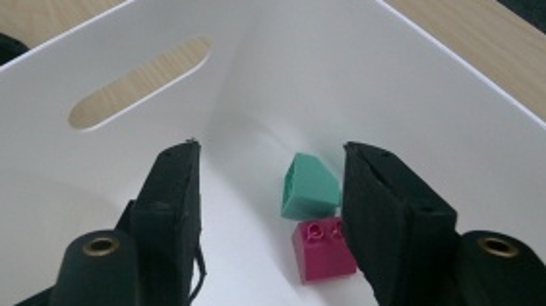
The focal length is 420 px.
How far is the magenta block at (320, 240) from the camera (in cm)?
25.3
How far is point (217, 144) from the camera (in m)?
0.300
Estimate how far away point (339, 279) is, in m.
0.262
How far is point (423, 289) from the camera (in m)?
0.074
